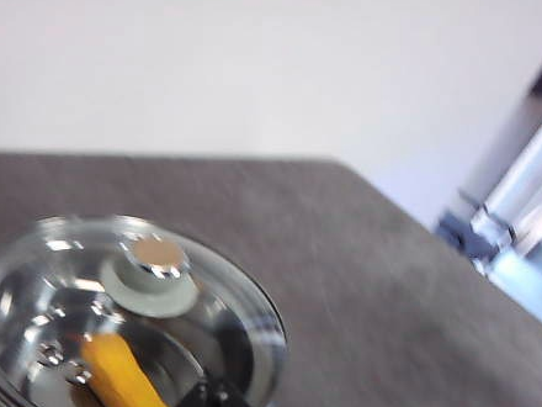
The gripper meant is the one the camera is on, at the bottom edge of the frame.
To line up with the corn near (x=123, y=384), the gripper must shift left.
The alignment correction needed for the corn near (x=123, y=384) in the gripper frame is 0.07 metres to the left and 0.15 metres down.
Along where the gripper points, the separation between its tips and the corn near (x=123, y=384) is 0.26 metres.
